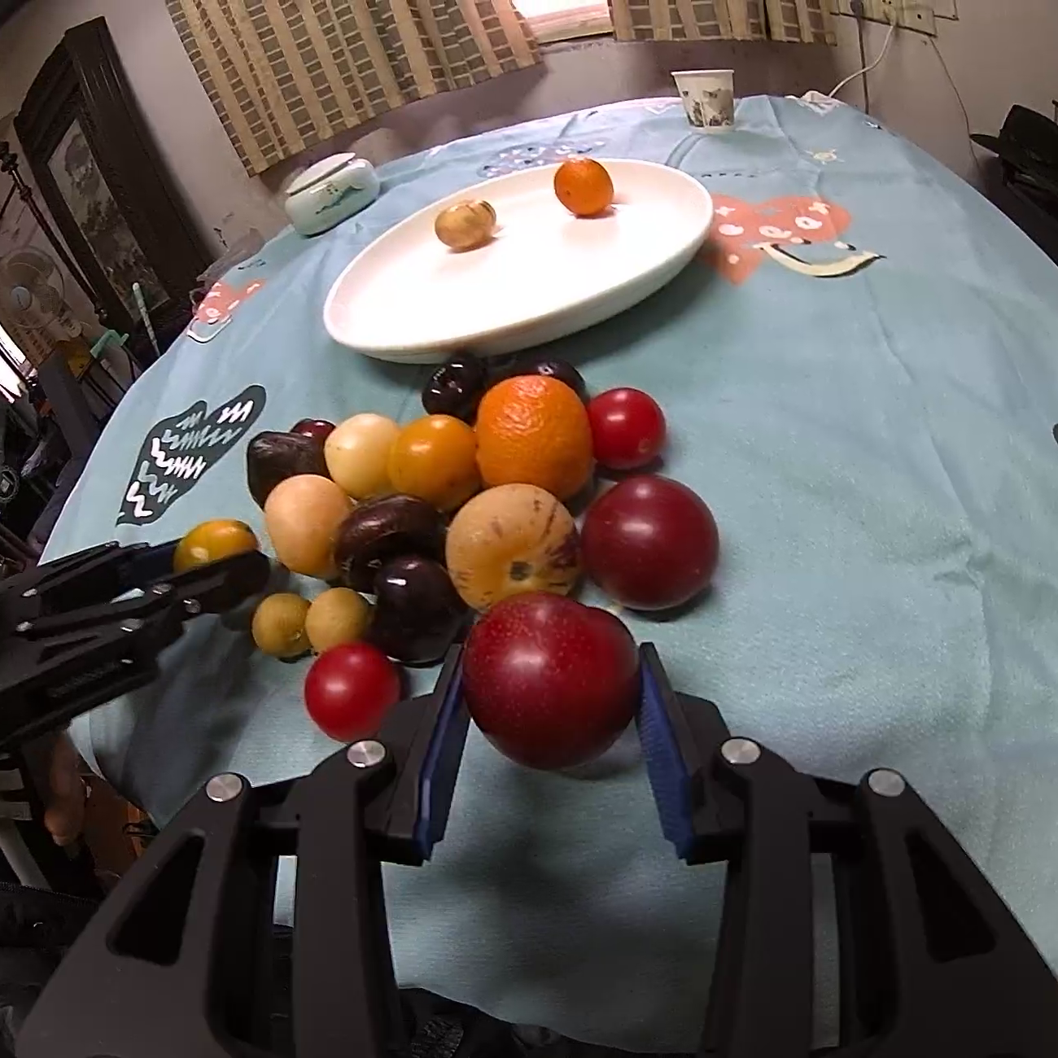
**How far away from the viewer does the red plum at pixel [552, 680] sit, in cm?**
around 9.4cm

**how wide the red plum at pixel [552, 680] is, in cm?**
around 3.7cm

